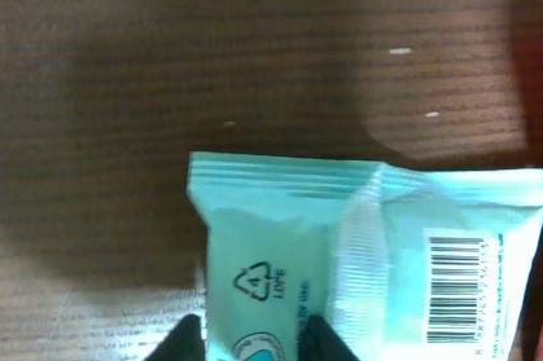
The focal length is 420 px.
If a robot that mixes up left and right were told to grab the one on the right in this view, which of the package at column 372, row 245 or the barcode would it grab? the package
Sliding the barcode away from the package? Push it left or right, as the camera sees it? right
